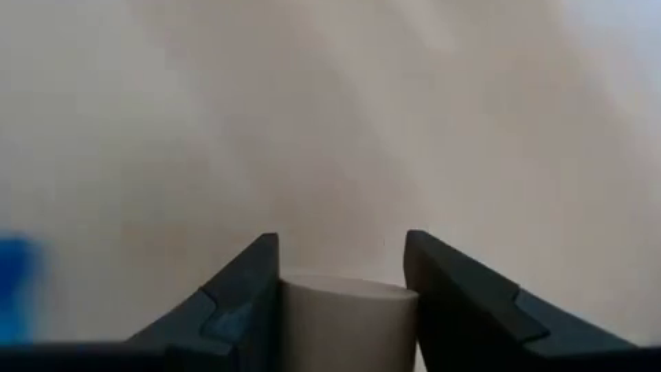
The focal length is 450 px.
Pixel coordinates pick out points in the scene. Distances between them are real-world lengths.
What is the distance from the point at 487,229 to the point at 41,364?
16.7 centimetres

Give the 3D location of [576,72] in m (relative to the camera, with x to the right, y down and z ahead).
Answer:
(0.099, -0.046, 0.187)

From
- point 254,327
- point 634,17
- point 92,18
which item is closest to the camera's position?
point 254,327

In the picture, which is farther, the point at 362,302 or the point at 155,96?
the point at 155,96

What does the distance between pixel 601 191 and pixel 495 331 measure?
0.15m

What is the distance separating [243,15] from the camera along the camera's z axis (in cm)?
15.0

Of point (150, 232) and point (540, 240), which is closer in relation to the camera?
point (150, 232)

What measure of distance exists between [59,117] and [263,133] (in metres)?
0.07

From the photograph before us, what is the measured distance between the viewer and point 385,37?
0.539ft

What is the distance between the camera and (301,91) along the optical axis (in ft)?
0.51

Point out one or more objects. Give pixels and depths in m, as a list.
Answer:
- plain pale wooden cylinder (346, 349): 0.082 m

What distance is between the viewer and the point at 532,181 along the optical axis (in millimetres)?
183

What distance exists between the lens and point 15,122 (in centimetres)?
13.1

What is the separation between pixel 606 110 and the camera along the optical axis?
7.55 inches

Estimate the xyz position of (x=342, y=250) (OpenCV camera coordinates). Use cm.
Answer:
(0.4, 2.3, 16.2)

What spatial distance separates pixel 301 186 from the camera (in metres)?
0.16

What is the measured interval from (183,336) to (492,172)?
0.15m

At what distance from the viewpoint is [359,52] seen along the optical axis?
0.530 ft
